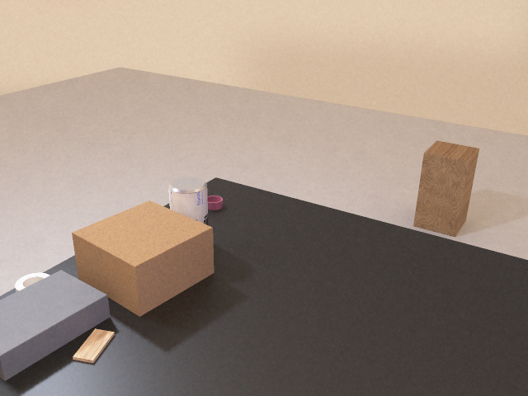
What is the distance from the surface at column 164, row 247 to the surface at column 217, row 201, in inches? Around 13.7 inches
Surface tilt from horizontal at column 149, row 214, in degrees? Around 0 deg
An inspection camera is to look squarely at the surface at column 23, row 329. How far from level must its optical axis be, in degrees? Around 90 deg
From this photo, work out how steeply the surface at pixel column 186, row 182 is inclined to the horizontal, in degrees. Around 0 deg
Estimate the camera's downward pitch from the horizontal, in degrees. Around 25 deg
